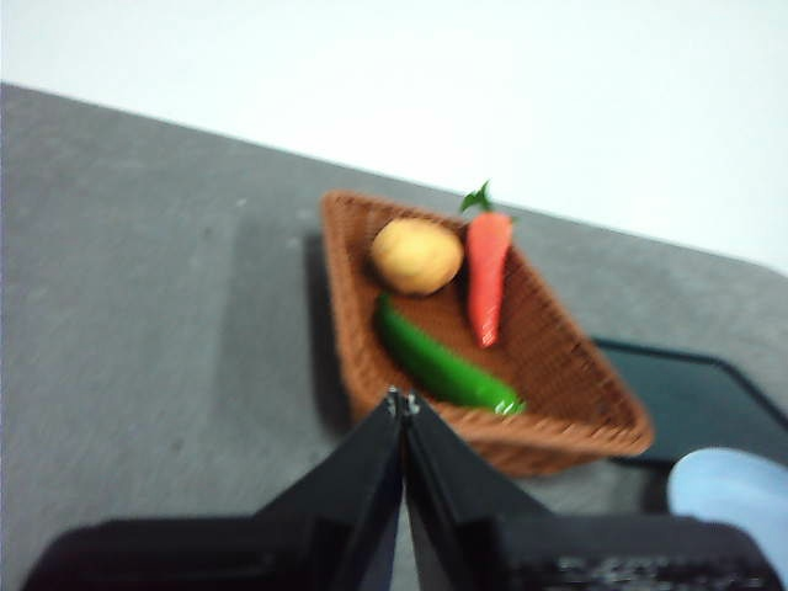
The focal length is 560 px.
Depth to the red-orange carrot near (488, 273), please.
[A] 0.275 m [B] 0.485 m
[B] 0.485 m
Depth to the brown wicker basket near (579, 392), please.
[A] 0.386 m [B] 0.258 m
[A] 0.386 m
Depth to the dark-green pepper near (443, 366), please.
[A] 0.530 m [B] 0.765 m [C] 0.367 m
[C] 0.367 m
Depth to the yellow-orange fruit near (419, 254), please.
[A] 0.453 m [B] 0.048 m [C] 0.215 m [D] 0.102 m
[A] 0.453 m
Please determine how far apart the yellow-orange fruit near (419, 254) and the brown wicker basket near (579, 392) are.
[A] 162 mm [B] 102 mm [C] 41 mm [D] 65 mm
[A] 162 mm
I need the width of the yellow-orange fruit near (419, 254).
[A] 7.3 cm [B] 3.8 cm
[A] 7.3 cm
